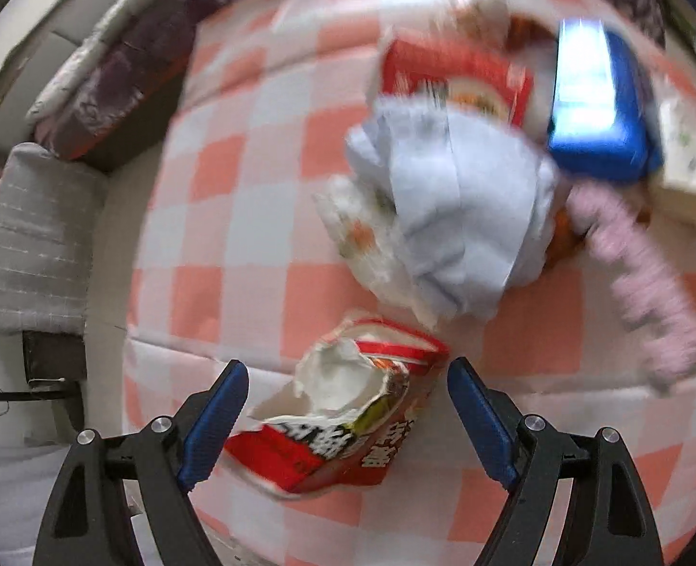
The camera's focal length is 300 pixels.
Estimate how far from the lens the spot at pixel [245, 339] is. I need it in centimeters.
around 18.6 centimeters
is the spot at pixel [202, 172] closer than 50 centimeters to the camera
yes
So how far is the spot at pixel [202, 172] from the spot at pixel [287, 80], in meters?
around 0.110 meters
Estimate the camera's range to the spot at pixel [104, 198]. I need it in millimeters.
around 864 millimeters
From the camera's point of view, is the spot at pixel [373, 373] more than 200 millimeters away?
no
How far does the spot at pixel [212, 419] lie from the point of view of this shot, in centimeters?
around 7.7 centimeters
